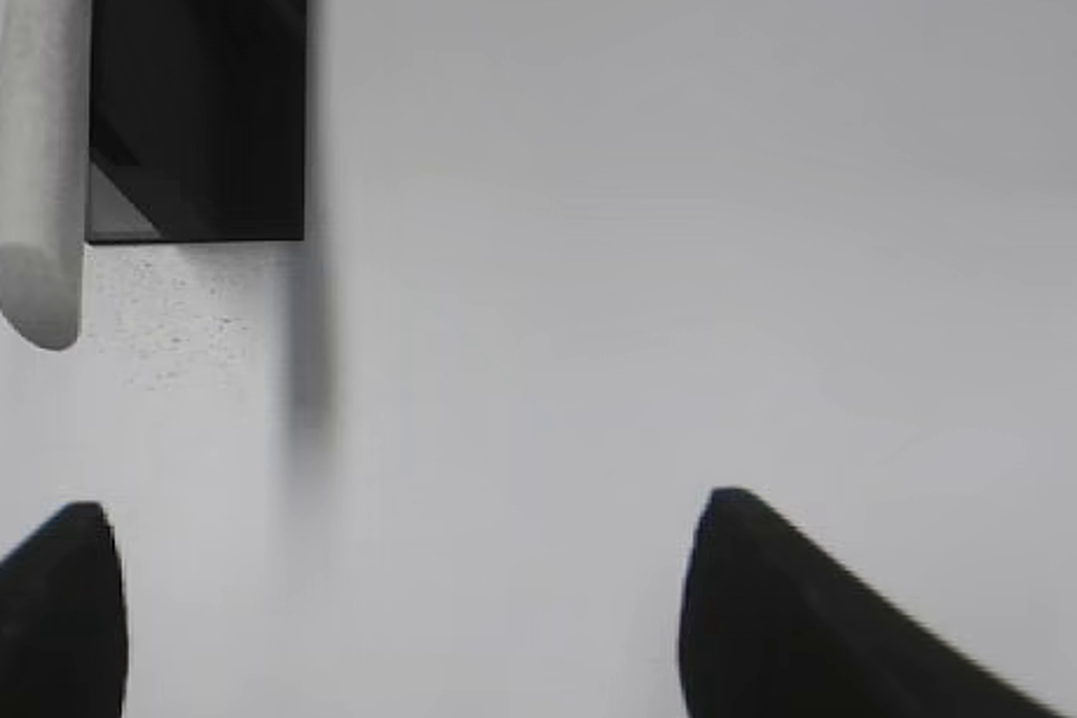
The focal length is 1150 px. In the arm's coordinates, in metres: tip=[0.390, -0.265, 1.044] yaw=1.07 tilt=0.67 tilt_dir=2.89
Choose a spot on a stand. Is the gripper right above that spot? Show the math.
Stand: at (216, 90)
Spot straight below the gripper: (552, 599)
Gap right in the picture: about -0.106 m
Gap up in the picture: about 0.172 m
Picture right, in the arm's axes = (cos(yaw), sin(yaw)) = (cos(1.07), sin(1.07)) = (0.480, 0.877)
Picture up, in the arm's axes = (-sin(yaw), cos(yaw)) = (-0.877, 0.480)
Move = gap right * picture right + gap up * picture up = -0.106 * (0.480, 0.877) + 0.172 * (-0.877, 0.480) = (-0.202, -0.010) m
Goal = tip + move = (0.390, -0.265) + (-0.202, -0.010) = (0.188, -0.275) m
Length of the move = sqrt((-0.202)^2 + (-0.010)^2) = 0.202 m
Lined up (within 0.02 m)? 0.202 >= 0.02, so no
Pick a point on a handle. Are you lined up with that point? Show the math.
Handle: at (38, 90)
Spot straight below the gripper: (552, 599)
Gap right in the picture: about -0.103 m
Gap up in the picture: about 0.115 m
Picture right, in the arm's axes = (cos(yaw), sin(yaw)) = (cos(1.07), sin(1.07)) = (0.480, 0.877)
Picture up, in the arm's axes = (-sin(yaw), cos(yaw)) = (-0.877, 0.480)
Move = gap right * picture right + gap up * picture up = -0.103 * (0.480, 0.877) + 0.115 * (-0.877, 0.480) = (-0.150, -0.035) m
Goal = tip + move = (0.390, -0.265) + (-0.150, -0.035) = (0.240, -0.300) m
Length of the move = sqrt((-0.150)^2 + (-0.035)^2) = 0.154 m
Lined up (within 0.02 m)? 0.154 >= 0.02, so no
